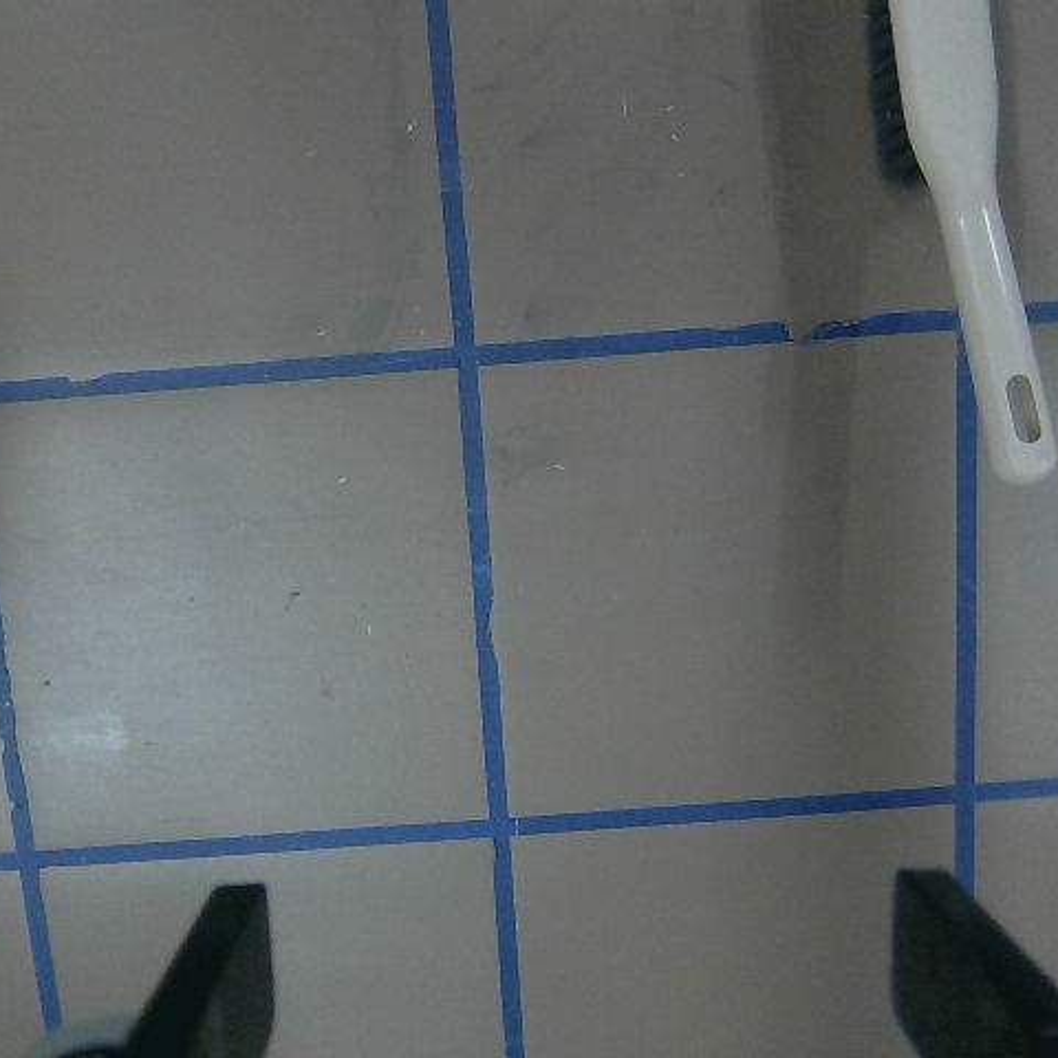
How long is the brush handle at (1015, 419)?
Probably 12.0 centimetres.
